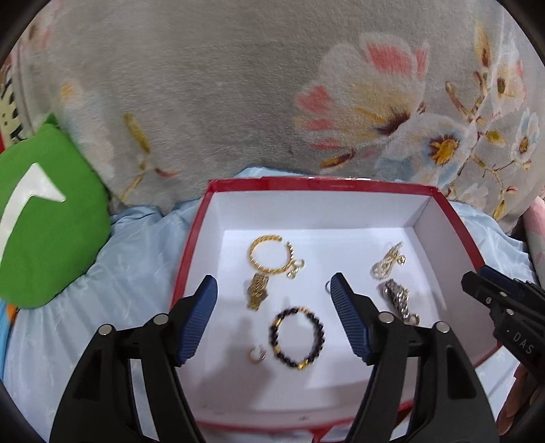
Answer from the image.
- distance camera the point at <93, 211>
- 25.6 cm
- I wonder if the point at <329, 166> is further away from the camera than the point at <394, 264>. Write 1 for yes and 0 for no.
- 1
- Work out whether the point at <276, 355> or the point at <169, 206> is the more distant one.
- The point at <169, 206>
- the depth at the point at <257, 87>?
- 20.7 cm
- I want to know how far the point at <332, 345> is from the camera.
- 18.8 cm
- Checking: how far is the point at <332, 345> from the point at <394, 264>?
- 14.6 cm
- How far is the point at <169, 206> away from the point at <257, 87>?
- 24.8 cm
